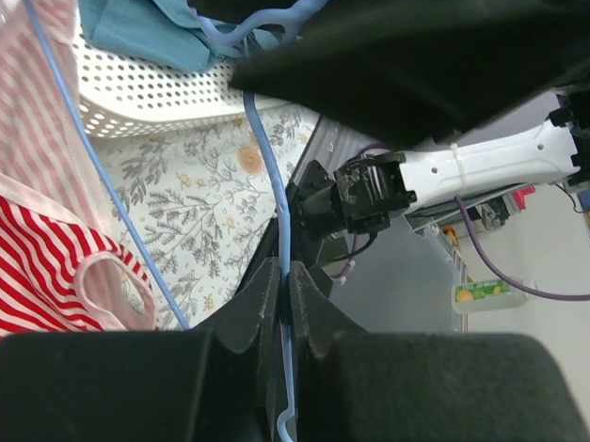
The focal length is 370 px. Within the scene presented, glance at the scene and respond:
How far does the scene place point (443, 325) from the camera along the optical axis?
2.480 ft

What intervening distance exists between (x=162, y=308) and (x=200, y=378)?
31.0 cm

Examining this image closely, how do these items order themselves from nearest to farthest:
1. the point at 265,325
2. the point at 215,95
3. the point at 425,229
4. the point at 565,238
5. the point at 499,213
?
the point at 265,325
the point at 215,95
the point at 425,229
the point at 565,238
the point at 499,213

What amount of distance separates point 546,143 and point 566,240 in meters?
2.402

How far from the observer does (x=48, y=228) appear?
23.1 centimetres

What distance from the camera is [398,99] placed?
0.113m

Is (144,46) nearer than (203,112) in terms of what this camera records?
No

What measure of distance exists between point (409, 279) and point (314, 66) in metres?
0.663

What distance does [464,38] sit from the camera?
9.5 centimetres

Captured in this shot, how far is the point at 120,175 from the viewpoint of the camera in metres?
0.333

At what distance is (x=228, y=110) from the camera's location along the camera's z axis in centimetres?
33.6

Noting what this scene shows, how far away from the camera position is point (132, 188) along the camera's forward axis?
338 millimetres

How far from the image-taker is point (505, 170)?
40.3 centimetres

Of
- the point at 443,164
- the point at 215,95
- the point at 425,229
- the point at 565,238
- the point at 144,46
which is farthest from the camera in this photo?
the point at 565,238

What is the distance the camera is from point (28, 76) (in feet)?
0.744

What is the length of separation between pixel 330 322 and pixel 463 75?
83 mm

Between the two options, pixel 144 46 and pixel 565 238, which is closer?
pixel 144 46

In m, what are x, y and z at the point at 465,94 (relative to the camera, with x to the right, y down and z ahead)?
(0.054, -0.040, 0.117)

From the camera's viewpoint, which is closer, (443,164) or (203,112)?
(203,112)

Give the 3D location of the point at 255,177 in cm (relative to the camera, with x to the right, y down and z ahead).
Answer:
(-5.0, -5.5, 46.6)

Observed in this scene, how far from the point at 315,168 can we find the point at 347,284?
0.180 meters

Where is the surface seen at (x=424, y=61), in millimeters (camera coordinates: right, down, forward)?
(35, -43, 100)

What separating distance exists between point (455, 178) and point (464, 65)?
0.318 metres
